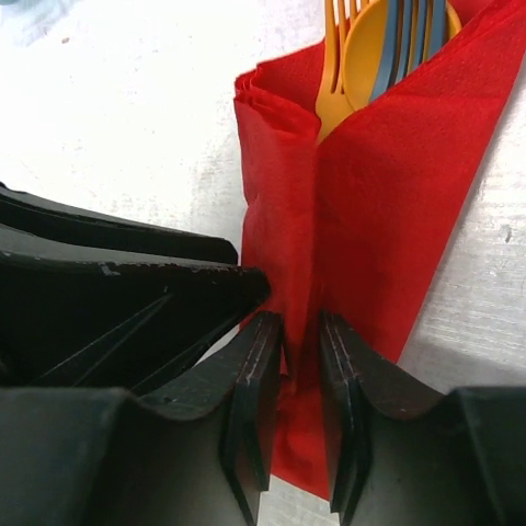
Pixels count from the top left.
### Suppose a toy car drives from the yellow spoon seen at (365,37) straight to the photo's right side. Does it have to cross the middle of the photo?
no

### If the yellow spoon seen at (365,37) were dragged vertically to the bottom of the photo, would the bottom-left quarter contain it?
no

